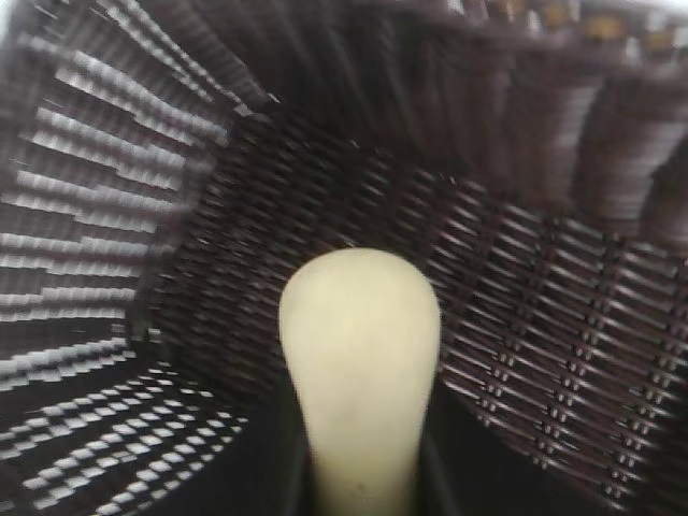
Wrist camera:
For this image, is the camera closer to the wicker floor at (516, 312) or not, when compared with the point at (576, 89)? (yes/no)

no

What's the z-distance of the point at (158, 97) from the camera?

roughly 0.221 m

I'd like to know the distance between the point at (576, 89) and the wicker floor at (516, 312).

roughly 0.099 m

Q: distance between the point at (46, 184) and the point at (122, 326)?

roughly 0.072 m

